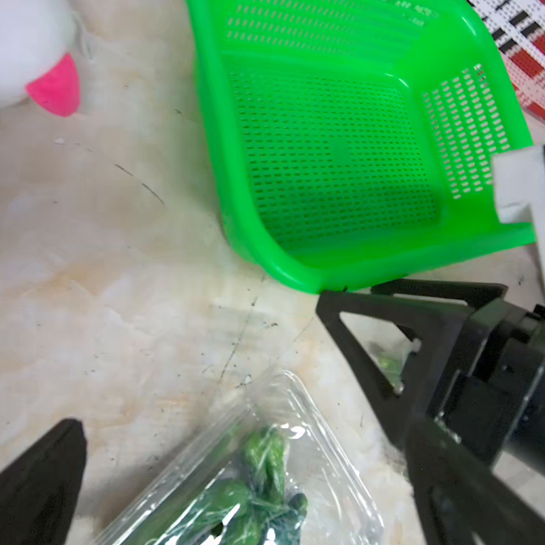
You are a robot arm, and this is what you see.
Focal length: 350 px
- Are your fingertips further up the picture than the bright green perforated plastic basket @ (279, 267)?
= no
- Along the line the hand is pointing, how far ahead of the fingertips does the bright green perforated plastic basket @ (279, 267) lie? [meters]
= 0.115
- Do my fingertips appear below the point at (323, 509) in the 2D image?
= no
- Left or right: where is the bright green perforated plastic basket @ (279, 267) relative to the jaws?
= right
